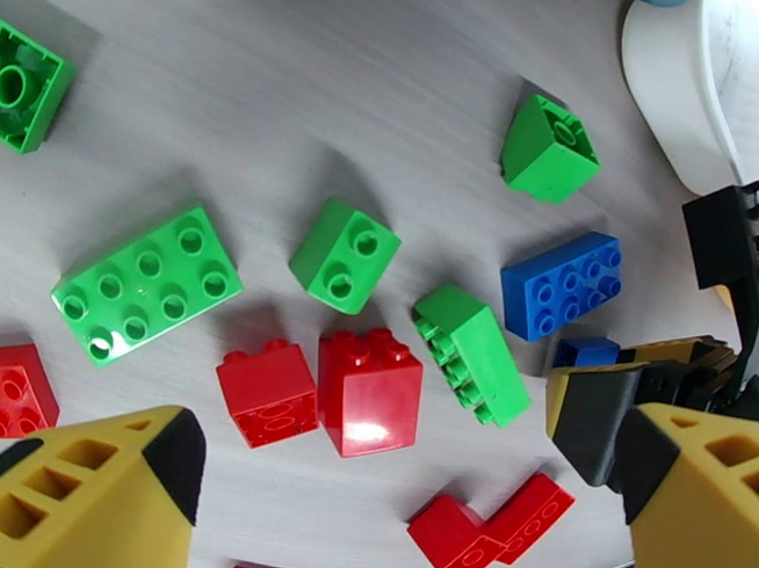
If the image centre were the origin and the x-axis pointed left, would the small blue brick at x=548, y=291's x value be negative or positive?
negative
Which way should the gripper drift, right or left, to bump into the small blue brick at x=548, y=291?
right
